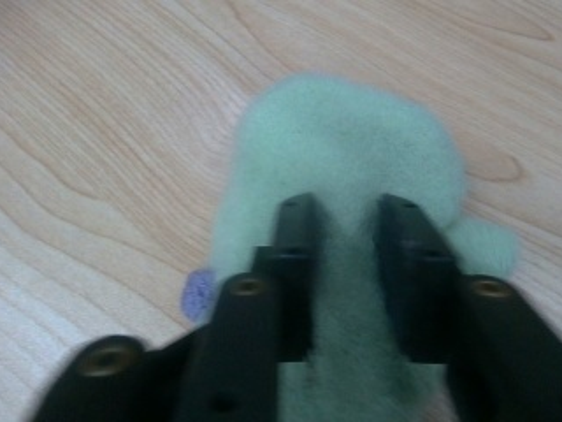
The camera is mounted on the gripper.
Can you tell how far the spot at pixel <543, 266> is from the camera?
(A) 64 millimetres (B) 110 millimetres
(B) 110 millimetres
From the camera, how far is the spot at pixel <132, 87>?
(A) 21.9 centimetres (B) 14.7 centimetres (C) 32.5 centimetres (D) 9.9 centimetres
(B) 14.7 centimetres
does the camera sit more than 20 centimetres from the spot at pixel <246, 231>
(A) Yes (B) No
(B) No
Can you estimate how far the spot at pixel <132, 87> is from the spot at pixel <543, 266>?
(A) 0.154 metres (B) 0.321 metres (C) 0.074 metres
(A) 0.154 metres
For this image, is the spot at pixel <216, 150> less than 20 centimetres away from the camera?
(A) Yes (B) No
(A) Yes
